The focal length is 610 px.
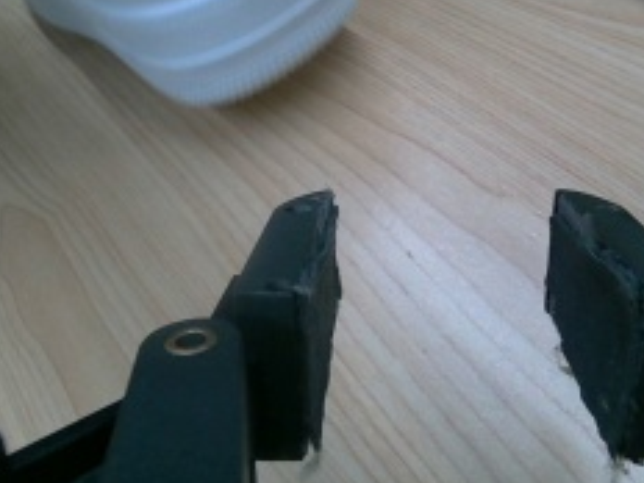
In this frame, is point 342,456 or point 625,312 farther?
point 342,456

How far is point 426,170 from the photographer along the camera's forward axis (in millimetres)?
198

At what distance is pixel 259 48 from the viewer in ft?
0.673

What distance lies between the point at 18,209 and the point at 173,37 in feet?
0.337

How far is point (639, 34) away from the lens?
198 millimetres

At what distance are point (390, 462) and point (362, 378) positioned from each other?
23 millimetres

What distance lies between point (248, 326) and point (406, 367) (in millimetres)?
100

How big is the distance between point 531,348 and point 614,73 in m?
0.103

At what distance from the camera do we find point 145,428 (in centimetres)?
6.0

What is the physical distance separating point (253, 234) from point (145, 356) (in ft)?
0.454

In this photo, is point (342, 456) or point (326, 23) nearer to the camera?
point (342, 456)

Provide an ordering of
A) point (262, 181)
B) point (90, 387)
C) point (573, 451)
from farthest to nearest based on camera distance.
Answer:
point (262, 181) > point (90, 387) > point (573, 451)

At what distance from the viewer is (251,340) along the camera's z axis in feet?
0.246

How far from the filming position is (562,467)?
5.56 inches

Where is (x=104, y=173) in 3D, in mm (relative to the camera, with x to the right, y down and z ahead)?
(-84, -27, 248)

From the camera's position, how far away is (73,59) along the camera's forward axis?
0.297 meters

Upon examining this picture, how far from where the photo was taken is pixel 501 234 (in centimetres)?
17.7

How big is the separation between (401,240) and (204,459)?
0.137 meters

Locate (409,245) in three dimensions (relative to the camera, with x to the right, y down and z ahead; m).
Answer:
(0.027, 0.001, 0.186)

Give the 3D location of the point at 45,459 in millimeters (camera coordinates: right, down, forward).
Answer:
(-28, 22, 68)

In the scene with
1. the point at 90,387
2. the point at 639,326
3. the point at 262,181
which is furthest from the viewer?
the point at 262,181

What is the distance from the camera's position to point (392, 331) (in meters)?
0.173

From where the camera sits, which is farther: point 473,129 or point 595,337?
point 473,129
